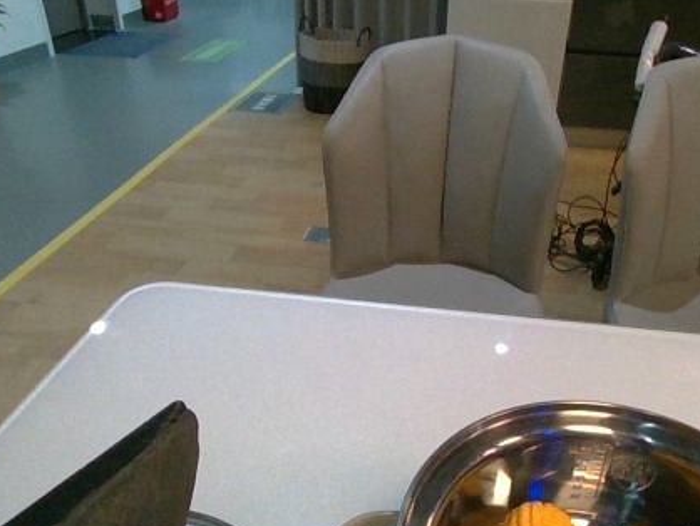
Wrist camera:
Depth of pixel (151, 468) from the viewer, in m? 0.085m
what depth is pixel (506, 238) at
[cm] 136.9cm
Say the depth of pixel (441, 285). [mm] 1392mm
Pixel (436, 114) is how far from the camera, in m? 1.370m
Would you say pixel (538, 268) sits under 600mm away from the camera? no
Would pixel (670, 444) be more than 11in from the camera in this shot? yes
